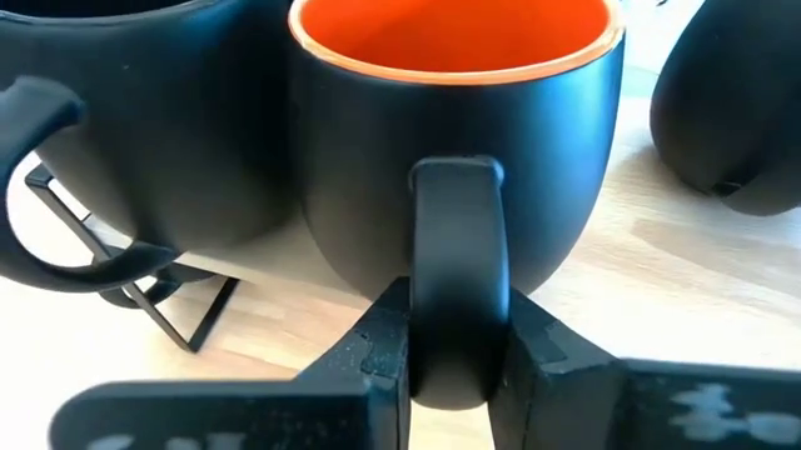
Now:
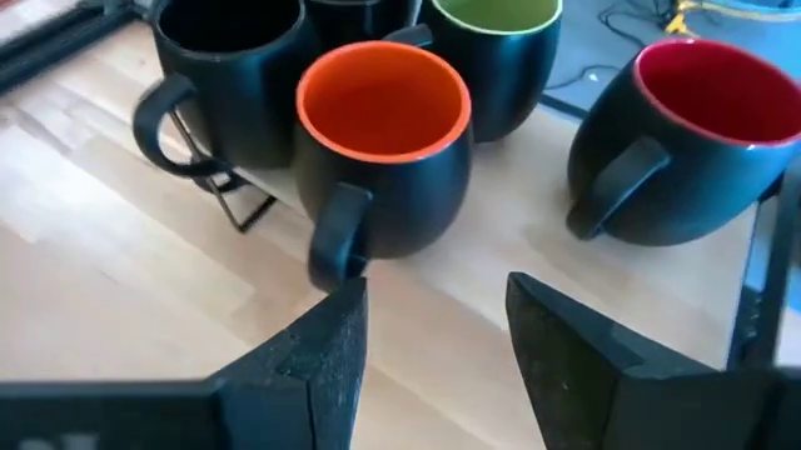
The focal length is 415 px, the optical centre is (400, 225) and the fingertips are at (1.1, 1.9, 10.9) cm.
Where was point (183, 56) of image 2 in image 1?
[32, 34]
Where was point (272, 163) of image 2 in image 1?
[252, 226]
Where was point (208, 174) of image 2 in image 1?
[127, 277]
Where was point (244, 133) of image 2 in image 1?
[193, 179]
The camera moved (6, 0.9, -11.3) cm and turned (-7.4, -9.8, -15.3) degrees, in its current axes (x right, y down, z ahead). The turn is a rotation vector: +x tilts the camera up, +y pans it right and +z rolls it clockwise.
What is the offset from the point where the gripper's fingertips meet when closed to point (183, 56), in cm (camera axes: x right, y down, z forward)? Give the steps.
Match in image 1: (32, 34)
Lens distortion: small
Corrected for the turn = (32, 34) rotated by (7.4, 9.8, 15.3) degrees = (184, -88)
Shift in y = -88 − 56 = -144 px
Pixels from centre = -88 − 225 = -313 px
Depth = (focal length × move down − pixels from centre × move ahead) ÷ shift = (415 × 0.9 − (-313) × (-11.3)) ÷ (-144) = (373.5 − 3536.9) ÷ (-144) = -3163.4 ÷ (-144) = 22.0 cm
Right of the camera ≈ -11.7 cm
Down from the camera ≈ -9.1 cm
Offset = (right, down, depth) − fingertips = (-11.7, -9.1, 22.0) − (1.1, 1.9, 10.9) = (-12.8, -11.0, 11.1) cm
If I closed now, would that point be between the fingertips? no
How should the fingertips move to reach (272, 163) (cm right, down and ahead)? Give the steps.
Match in image 1: (252, 226)
Lens distortion: small
Corrected for the turn = (252, 226) rotated by (7.4, 9.8, 15.3) degrees = (338, 145)
Shift in x = 338 − 272 = 66 px
Pixels from centre = 338 − 400 = -62 px
Depth = (focal length × move right − pixels from centre × move ahead) ÷ shift = (415 × 6 − (-62) × (-11.3)) ÷ 66 = (2490 − 700.6) ÷ 66 = 1789.4 ÷ 66 = 27.1 cm
Right of the camera = (x − centre x) × depth ÷ focal length = (272 − 400) × 27.1 ÷ 415 = -8.4 cm
Down from the camera = (y − centre y) × depth ÷ focal length = (163 − 225) × 27.1 ÷ 415 = -4.0 cm
Offset = (right, down, depth) − fingertips = (-8.4, -4.0, 27.1) − (1.1, 1.9, 10.9) = (-9.5, -5.9, 16.2) cm
If I closed now, would that point be between the fingertips? no
